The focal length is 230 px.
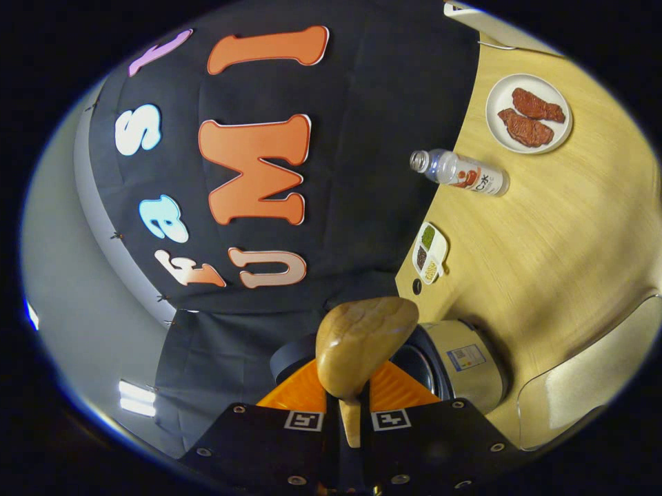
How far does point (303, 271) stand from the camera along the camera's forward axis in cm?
85.3

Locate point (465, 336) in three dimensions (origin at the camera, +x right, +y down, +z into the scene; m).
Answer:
(0.214, 0.162, 0.283)

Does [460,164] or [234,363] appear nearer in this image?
[460,164]

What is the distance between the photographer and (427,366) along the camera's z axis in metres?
0.269

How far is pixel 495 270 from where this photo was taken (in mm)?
347

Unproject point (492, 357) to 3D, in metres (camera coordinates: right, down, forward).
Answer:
(0.246, 0.192, 0.233)

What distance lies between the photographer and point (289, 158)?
538 mm

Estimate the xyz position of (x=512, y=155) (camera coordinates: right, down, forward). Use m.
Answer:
(0.328, -0.198, 0.268)

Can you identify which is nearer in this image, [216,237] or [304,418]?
[304,418]

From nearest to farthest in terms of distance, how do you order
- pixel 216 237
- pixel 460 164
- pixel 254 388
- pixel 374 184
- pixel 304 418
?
pixel 304 418 → pixel 460 164 → pixel 374 184 → pixel 216 237 → pixel 254 388

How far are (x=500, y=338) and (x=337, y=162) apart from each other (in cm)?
60.2

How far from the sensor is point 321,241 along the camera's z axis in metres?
0.748

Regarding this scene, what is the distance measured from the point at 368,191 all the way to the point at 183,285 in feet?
3.093

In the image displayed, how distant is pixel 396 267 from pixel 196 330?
47.48 inches

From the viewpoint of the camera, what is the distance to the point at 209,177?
55.4 centimetres

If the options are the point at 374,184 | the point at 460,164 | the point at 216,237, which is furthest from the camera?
the point at 216,237

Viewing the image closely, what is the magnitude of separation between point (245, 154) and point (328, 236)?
394 mm

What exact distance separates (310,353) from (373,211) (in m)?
0.516

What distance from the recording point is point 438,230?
0.572 metres

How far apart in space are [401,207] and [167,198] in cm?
77.7

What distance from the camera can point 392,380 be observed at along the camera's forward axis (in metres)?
0.093

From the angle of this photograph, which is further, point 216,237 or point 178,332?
point 178,332

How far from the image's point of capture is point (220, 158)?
51.7 cm
